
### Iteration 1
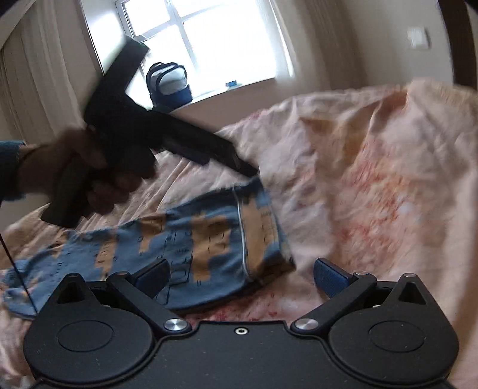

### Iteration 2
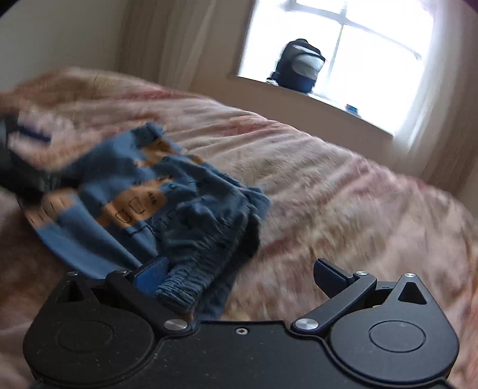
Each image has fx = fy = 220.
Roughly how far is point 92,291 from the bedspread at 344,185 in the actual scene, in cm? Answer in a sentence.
I get 29.2 cm.

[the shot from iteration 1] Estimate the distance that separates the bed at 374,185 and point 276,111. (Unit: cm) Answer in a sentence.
The distance is about 24.2 cm.

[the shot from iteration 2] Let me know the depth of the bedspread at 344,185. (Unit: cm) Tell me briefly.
27.7 cm or so.

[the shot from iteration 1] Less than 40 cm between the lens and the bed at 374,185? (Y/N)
Y

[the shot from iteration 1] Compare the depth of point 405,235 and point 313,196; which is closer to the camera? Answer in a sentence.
Point 405,235 sits closer.

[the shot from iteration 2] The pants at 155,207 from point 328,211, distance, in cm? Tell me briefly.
Close to 17.2 cm.

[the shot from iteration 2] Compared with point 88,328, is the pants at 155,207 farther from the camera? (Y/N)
Y

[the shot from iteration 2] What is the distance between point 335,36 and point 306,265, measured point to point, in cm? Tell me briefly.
213.1 cm

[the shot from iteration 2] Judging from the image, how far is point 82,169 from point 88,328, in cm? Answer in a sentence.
I'd say 21.0 cm.

